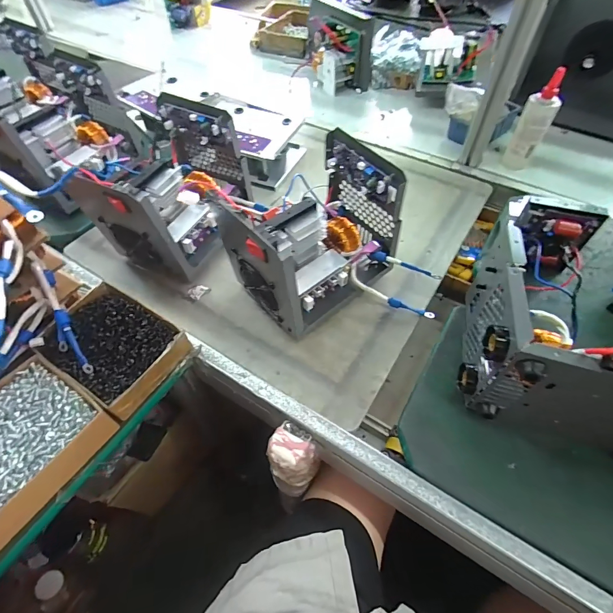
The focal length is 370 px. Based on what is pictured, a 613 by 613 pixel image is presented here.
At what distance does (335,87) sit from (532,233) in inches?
26.11

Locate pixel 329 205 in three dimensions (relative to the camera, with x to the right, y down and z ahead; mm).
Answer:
(37, -160, 578)

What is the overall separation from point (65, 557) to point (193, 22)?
1.61m

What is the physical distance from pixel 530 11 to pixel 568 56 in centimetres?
34.4

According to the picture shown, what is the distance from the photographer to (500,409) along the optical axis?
43.5cm

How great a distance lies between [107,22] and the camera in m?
1.33

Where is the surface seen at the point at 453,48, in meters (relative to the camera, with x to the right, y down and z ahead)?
(0.326, -0.572, 0.810)

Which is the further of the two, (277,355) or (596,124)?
(596,124)

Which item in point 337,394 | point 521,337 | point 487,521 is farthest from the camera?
point 337,394

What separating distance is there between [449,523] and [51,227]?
80.3 centimetres

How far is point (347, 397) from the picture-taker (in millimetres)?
488

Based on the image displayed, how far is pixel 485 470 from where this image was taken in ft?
1.39

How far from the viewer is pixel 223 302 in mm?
578

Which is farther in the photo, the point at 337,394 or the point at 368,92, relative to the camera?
the point at 368,92

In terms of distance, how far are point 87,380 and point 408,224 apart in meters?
0.57

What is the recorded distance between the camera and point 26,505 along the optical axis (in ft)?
1.30

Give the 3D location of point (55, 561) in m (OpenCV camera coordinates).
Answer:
(-0.568, 0.577, 0.828)

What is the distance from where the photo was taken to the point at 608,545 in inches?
15.11

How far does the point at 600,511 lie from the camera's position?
0.40 m

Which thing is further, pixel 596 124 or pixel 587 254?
pixel 596 124

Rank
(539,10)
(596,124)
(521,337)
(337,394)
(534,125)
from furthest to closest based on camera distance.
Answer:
(596,124) > (534,125) > (539,10) > (337,394) > (521,337)

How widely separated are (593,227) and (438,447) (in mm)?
376

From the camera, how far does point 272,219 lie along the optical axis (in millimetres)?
507
